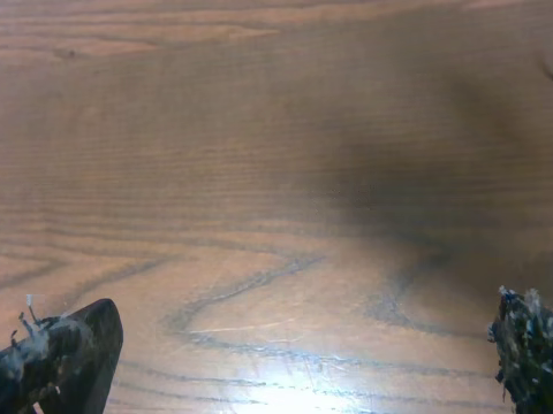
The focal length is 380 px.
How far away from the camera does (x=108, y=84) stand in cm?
32.2

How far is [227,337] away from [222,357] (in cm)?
1.2

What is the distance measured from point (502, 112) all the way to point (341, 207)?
126 mm

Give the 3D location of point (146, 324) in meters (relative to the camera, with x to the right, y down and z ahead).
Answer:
(-0.089, 0.082, 0.264)

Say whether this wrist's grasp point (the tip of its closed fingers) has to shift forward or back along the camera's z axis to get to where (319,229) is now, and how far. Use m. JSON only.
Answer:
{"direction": "forward", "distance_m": 0.157}

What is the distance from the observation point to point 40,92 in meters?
0.34

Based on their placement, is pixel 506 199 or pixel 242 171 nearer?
pixel 506 199

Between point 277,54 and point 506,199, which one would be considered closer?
point 506,199

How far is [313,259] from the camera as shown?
0.25 m

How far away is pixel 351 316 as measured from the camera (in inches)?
9.18

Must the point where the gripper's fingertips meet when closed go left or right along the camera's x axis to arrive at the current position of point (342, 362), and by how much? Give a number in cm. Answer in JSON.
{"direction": "right", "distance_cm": 3.5}

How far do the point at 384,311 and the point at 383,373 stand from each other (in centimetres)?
3.6

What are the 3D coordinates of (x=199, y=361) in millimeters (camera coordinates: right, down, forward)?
(-50, 102, 249)

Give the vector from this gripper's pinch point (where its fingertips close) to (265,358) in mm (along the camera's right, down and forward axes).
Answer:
(-12, 63, 145)

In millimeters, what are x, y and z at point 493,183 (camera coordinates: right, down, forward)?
(140, -15, 232)

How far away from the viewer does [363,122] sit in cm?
26.2

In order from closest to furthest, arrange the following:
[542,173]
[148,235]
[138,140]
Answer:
[542,173] → [148,235] → [138,140]

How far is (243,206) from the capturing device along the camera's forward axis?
0.880 ft

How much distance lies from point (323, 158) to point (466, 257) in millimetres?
114

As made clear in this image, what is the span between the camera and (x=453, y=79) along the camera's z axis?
0.25 meters

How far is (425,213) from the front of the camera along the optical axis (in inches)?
9.35

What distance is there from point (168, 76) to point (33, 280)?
19.0 cm

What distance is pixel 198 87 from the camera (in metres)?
0.30

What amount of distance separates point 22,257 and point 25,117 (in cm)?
12.2

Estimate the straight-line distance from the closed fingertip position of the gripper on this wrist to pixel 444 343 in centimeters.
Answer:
16.2

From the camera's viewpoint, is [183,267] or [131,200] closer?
[183,267]

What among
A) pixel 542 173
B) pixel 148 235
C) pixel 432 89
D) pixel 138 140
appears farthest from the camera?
pixel 138 140
